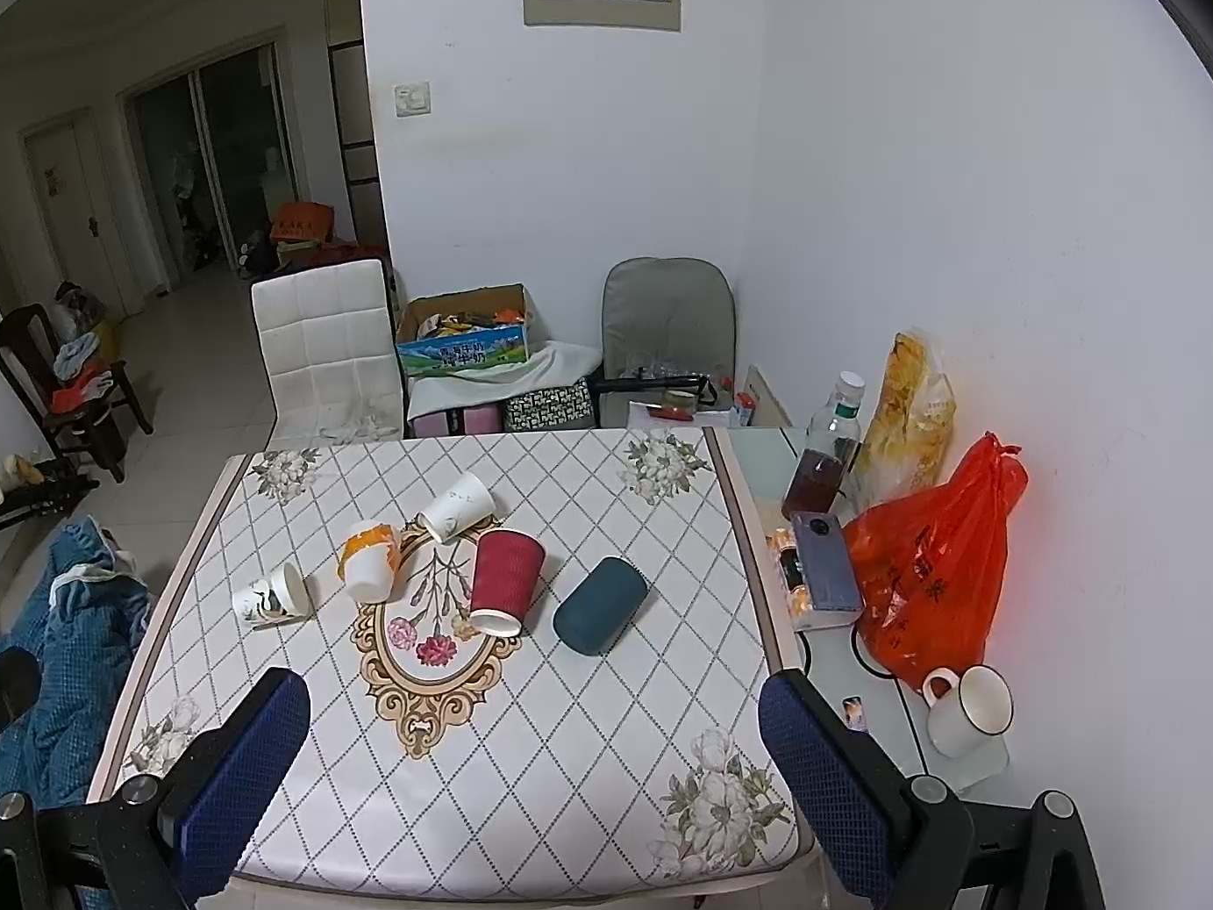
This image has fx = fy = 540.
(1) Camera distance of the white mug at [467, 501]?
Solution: 75.0 cm
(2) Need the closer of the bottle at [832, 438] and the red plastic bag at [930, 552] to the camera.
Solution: The red plastic bag
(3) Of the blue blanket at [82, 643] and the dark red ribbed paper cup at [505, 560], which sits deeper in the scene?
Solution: The blue blanket
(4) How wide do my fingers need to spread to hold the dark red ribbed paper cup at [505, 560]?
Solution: 7.5 cm
